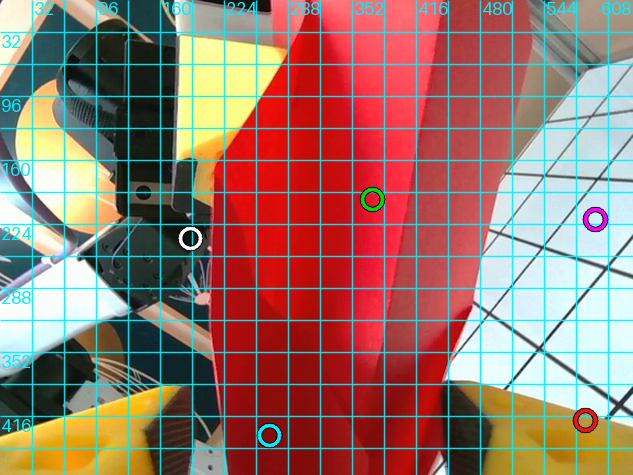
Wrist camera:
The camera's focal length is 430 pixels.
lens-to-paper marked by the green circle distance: 73 mm.
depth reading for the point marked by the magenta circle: 469 mm.
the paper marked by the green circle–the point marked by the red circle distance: 50 mm.
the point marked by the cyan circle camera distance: 87 mm.
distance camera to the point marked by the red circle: 70 mm.
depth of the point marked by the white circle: 269 mm.
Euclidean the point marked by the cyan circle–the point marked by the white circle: 199 mm.
